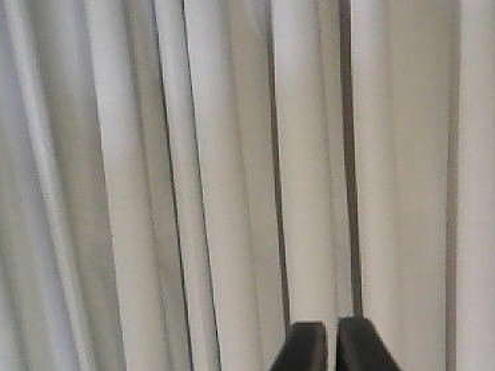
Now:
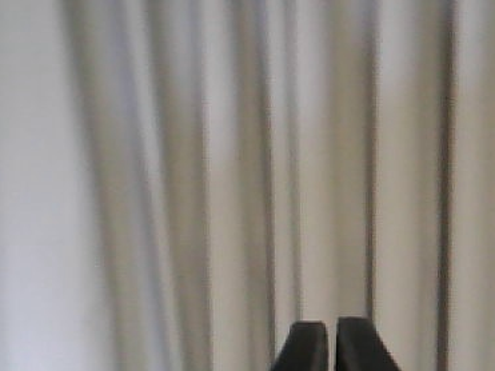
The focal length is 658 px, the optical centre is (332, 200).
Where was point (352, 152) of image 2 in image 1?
[257, 141]
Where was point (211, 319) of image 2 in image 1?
[124, 324]
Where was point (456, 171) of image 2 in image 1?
[362, 153]
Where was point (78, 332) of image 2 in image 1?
out of view
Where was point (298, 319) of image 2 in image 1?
[215, 315]
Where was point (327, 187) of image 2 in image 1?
[234, 178]
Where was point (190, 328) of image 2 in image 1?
[102, 336]
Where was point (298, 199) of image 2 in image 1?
[204, 193]
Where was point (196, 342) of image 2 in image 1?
[111, 349]
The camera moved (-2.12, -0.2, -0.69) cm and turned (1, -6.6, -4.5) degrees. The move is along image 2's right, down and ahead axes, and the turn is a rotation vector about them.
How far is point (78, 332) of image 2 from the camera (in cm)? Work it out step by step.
Same point in image 1: out of view, so can't triangulate
Depth ≈ 88.9 cm
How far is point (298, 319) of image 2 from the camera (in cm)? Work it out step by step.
Same point in image 1: (215, 315)
Lens distortion: small
With the camera's turn undone = (215, 315) rotated by (-1, 6.6, 4.5) degrees = (283, 319)
Parallax in x = 283 - 298 = -15 px
Pixels from centre = 283 - 332 = -49 px
Depth = (focal length × move right - pixels from centre × move ahead) / parallax = (658 × (-2.12) - (-49) × (-0.69)) / (-15) = (-1394.96 - 33.81) / (-15) = -1428.77 / (-15) = 95.3 cm
